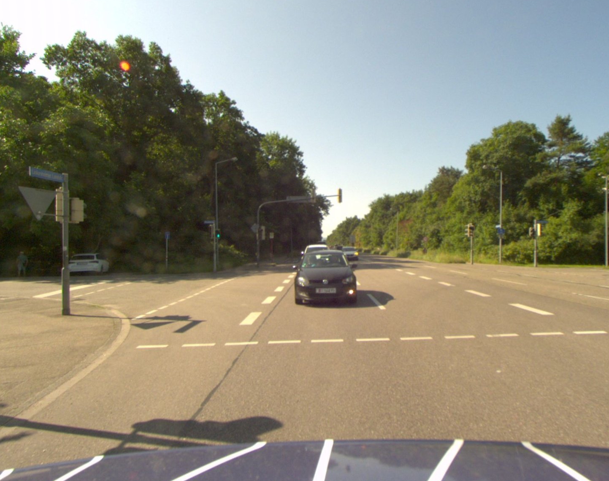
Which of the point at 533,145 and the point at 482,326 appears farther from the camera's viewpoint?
the point at 533,145

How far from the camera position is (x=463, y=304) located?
1002cm

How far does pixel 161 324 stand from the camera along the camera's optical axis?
8.95 meters

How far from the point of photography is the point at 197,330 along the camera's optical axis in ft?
26.6

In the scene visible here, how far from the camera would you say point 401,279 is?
17.4 m

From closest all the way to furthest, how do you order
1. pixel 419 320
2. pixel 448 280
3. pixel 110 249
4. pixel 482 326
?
pixel 482 326, pixel 419 320, pixel 448 280, pixel 110 249

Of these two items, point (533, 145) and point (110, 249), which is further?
point (533, 145)

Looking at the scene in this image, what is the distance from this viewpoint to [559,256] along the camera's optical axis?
31598 millimetres

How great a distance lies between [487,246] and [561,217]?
7.32m

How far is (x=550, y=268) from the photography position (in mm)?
26089

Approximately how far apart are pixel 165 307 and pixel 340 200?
73.8 ft

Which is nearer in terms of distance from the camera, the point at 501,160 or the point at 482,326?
the point at 482,326

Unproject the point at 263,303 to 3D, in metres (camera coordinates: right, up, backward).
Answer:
(-1.18, -1.90, -11.65)

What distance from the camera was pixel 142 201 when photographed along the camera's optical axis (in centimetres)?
3282

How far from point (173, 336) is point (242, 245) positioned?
3411cm

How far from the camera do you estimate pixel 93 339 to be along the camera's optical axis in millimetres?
7709

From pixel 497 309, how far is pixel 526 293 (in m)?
4.15

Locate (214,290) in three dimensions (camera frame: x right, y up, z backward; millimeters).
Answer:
(-3431, -1966, -15138)

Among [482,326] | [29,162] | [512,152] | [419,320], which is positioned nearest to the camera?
[482,326]

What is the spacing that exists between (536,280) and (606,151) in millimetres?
40127

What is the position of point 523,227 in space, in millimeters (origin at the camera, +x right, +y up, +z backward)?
(20704, 1240, -34829)

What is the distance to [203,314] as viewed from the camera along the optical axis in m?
10.1

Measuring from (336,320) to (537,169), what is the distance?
4518 cm
